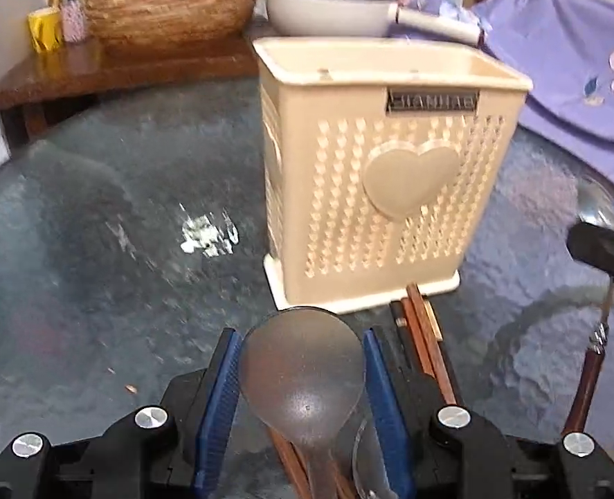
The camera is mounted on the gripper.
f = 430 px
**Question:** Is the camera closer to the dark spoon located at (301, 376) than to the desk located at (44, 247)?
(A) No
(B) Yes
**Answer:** B

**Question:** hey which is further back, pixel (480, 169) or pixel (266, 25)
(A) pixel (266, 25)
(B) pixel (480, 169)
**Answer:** A

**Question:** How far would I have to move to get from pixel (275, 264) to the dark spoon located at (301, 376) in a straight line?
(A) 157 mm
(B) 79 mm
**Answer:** A

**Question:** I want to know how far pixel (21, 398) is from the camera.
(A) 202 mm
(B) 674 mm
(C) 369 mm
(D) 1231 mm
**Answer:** A

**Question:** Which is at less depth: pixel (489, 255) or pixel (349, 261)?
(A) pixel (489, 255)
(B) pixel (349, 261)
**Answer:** B

